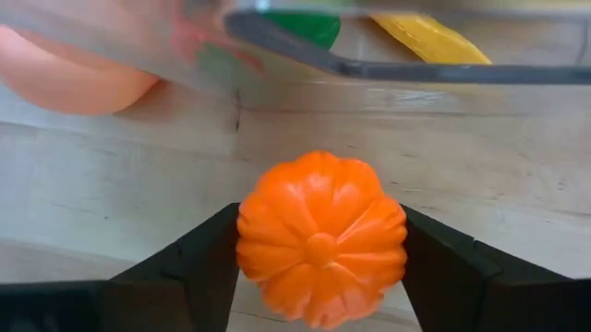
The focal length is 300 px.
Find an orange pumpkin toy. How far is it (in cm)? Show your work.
Pixel: (323, 229)
Edge pixels: (271, 171), (374, 310)
Apparent size = sqrt((374 - 271)**2 + (310 - 171)**2) = 173 px
Actual size ~ 4.8 cm
Depth = focal length * actual size / apparent size = 300 * 4.8 / 173 = 8.3 cm
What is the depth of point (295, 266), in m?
0.080
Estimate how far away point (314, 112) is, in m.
0.111
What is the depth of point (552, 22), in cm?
10.7
